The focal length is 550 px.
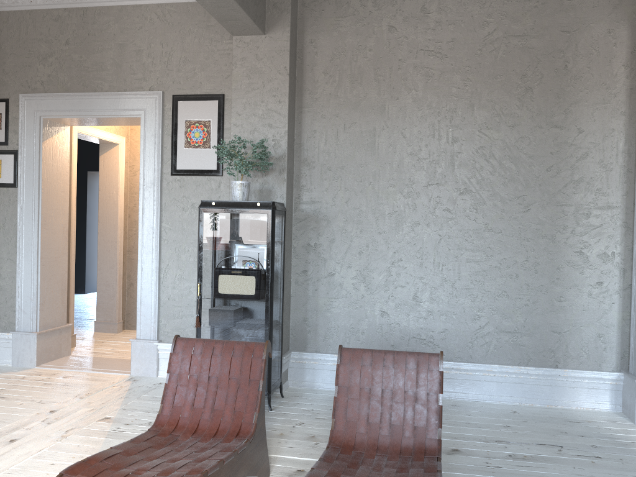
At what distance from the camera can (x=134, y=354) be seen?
465cm

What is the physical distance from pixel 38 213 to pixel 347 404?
3.66 m

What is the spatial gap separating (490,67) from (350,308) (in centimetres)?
215

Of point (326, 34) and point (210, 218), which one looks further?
point (326, 34)

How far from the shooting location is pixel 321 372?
441 centimetres

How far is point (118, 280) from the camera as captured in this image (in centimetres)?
643

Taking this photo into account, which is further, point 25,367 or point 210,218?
point 25,367

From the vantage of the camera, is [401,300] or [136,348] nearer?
[401,300]

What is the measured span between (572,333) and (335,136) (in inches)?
92.4

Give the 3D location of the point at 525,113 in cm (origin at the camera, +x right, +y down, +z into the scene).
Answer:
(138, -94, 414)

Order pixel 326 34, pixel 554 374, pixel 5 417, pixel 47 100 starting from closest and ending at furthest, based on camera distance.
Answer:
1. pixel 5 417
2. pixel 554 374
3. pixel 326 34
4. pixel 47 100

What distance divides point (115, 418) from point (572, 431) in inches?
118

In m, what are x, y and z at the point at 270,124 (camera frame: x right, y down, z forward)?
(-0.55, -0.88, 4.27)

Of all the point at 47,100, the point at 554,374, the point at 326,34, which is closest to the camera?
the point at 554,374

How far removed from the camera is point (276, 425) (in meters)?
3.56

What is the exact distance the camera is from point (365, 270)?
4356 millimetres

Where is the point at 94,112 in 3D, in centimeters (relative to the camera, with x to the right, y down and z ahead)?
(-213, -108, 472)

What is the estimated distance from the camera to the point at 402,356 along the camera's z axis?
2613mm

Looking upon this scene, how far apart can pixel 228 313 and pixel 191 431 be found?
1.38m

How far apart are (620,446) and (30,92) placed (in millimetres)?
5338

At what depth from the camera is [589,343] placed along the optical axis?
407cm

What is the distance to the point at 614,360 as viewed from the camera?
4.05 metres

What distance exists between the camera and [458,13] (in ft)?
13.8
